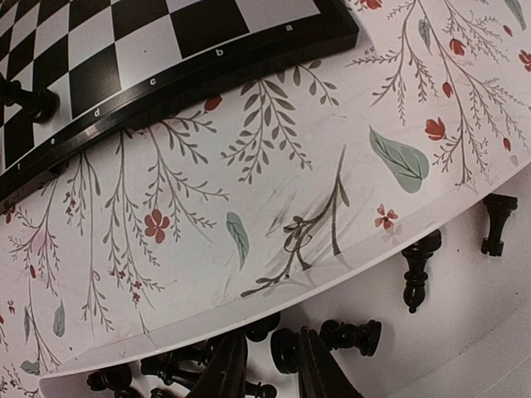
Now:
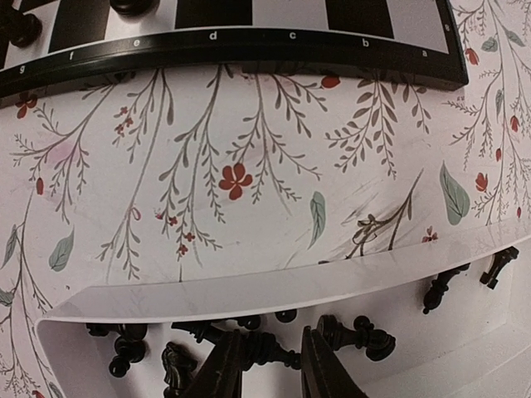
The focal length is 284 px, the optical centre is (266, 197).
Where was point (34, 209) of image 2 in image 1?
[33, 290]
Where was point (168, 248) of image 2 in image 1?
[126, 298]
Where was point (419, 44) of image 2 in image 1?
[280, 21]
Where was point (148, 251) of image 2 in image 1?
[113, 305]
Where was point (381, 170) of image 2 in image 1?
[291, 166]
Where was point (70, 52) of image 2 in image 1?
[18, 164]
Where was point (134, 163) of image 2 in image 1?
[84, 235]
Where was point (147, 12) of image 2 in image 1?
[54, 114]
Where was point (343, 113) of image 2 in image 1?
[232, 126]
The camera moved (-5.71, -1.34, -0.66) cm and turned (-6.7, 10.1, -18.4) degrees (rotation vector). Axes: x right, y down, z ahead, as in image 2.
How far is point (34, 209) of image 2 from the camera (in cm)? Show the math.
Match in image 1: (33, 290)
Lens distortion: too large to triangulate
Depth ≈ 11.0 cm
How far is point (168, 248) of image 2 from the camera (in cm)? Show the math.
Match in image 1: (126, 298)
Lens distortion: too large to triangulate
Depth ≈ 11.7 cm
